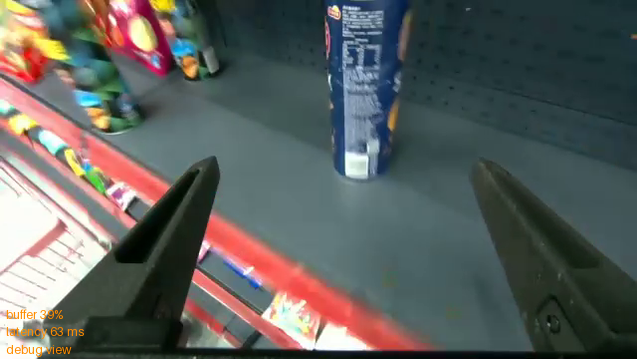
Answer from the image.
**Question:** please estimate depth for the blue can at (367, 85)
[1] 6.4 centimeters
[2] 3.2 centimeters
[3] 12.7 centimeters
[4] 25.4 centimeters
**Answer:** [4]

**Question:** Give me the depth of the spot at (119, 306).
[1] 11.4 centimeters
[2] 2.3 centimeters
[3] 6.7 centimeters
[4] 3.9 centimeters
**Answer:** [3]

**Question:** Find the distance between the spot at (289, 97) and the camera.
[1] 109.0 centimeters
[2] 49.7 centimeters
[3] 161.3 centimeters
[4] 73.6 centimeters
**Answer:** [2]

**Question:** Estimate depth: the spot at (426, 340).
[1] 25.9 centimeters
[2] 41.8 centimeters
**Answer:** [1]

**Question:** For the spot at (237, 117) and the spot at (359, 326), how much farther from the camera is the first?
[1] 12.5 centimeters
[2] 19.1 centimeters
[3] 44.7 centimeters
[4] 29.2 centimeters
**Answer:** [2]

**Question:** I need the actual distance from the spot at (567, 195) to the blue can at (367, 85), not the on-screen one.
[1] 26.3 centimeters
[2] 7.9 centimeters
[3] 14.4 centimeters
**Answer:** [1]

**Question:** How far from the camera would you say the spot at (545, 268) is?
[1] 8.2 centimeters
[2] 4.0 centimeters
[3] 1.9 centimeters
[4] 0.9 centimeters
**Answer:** [1]

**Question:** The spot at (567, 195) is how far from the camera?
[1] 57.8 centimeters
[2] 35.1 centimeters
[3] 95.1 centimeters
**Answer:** [2]

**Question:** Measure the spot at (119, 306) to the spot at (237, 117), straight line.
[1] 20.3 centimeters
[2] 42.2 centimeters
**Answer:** [2]

